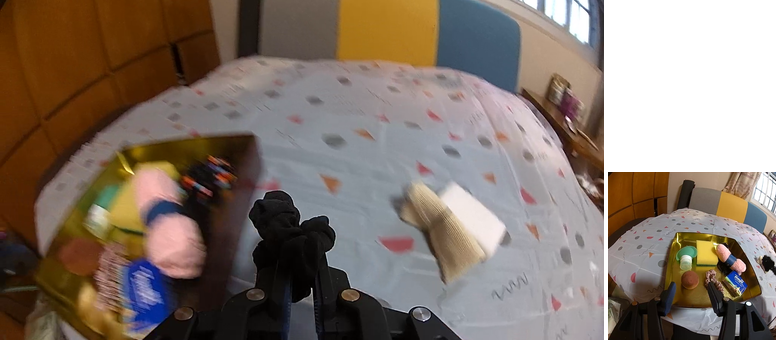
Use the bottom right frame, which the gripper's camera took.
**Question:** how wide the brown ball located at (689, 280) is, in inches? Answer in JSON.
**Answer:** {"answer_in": 1.7}

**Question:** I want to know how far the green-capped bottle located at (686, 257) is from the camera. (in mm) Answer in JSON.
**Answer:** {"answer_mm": 237}

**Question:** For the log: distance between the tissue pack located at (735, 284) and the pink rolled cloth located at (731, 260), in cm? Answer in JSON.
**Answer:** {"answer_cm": 7.9}

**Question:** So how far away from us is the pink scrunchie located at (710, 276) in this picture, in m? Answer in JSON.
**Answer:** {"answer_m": 0.226}

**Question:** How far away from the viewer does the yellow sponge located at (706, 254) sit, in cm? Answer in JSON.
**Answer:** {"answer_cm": 25.4}

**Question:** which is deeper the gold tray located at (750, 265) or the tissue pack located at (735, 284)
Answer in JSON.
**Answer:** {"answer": "gold tray"}

